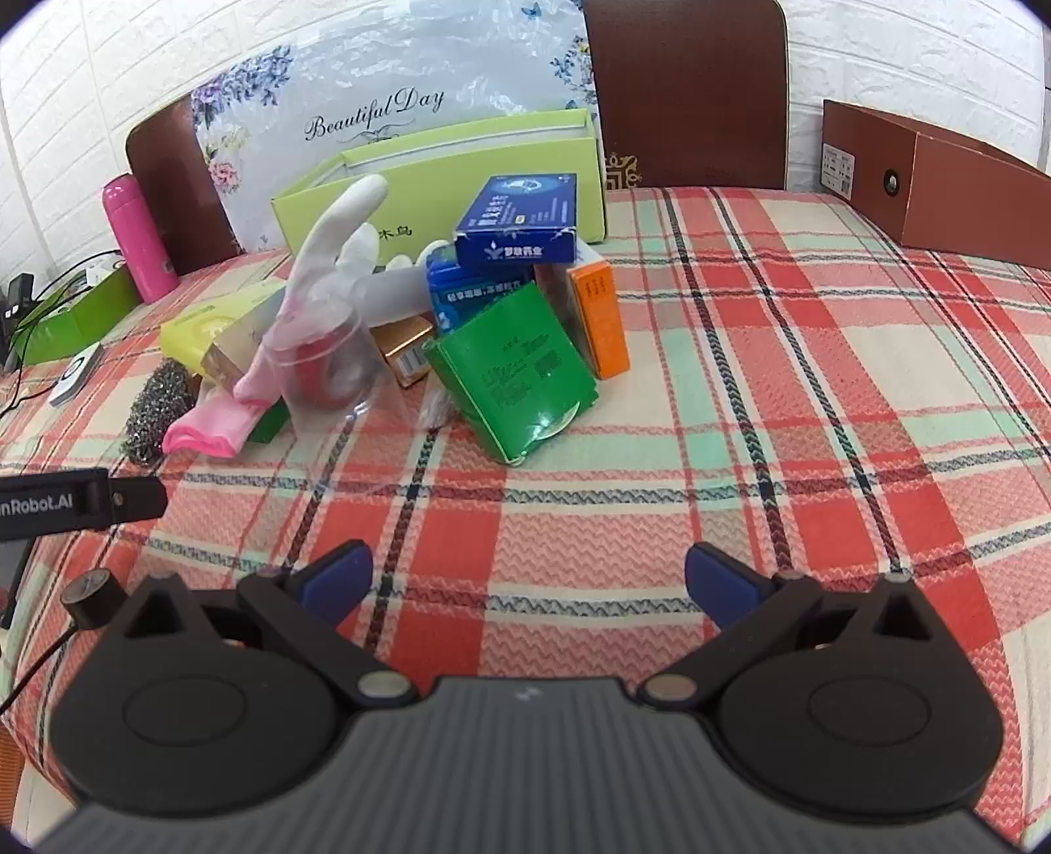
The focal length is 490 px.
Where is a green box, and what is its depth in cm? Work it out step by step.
Position in the image: (512, 372)
Edge pixels: (477, 314), (552, 435)
Apparent span = √((552 - 477)² + (435 - 314)²) = 142 px
Physical span ≈ 6.4 cm
Depth = focal length × physical span / apparent span = 490 × 6.4 / 142 = 22.1 cm
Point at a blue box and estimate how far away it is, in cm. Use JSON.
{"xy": [523, 217], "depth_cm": 21.7}
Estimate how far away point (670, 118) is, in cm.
41.9
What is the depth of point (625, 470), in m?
0.21
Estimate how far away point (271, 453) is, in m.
0.25
